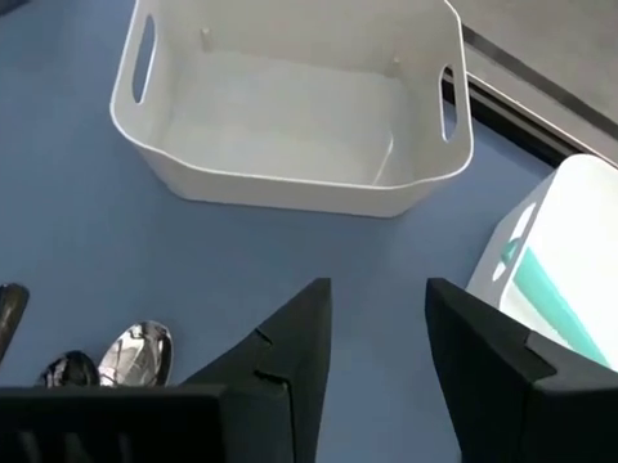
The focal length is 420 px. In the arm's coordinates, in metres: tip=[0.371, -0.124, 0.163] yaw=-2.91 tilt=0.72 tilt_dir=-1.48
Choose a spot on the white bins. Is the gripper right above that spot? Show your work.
White bins: pixel (294, 109)
Going straight down, the gripper lands at: (333, 350)
Offset right in the image ≈ -0.035 m
Offset up in the image ≈ 0.175 m
Image right, in the arm's axes = (cos(yaw), sin(yaw)) = (cos(-2.91), sin(-2.91)) = (-0.973, -0.230)
Image up, in the arm's axes = (-sin(yaw), cos(yaw)) = (0.230, -0.973)
Move = offset right × image right + offset up × image up = -0.035 × (-0.973, -0.230) + 0.175 × (0.230, -0.973) = (0.074, -0.162) m
Goal = tip + move = (0.371, -0.124) + (0.074, -0.162) = (0.445, -0.286) m
Distance to move = √(0.074² + (-0.162)²) = 0.178 m
Lined up (within 0.02 m)? 0.178 ≥ 0.02, so no
